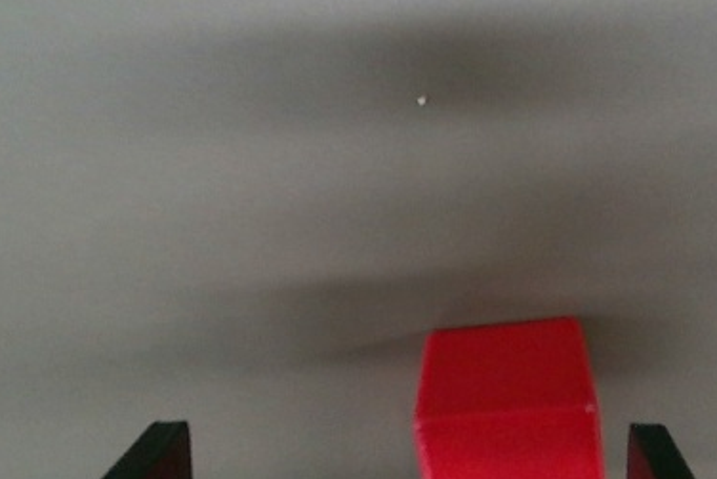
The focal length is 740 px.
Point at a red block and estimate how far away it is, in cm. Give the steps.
Position in the image: (504, 418)
Edge pixels: (419, 449), (599, 433)
Size in pixels = sqrt((599 - 419)^2 + (449 - 433)^2) = 181 px
Physical size ≈ 4.8 cm
Distance = focal length * physical size / size in pixels = 740 * 4.8 / 181 = 19.6 cm
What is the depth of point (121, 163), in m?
0.226
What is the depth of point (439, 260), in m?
0.233
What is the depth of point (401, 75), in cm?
21.7
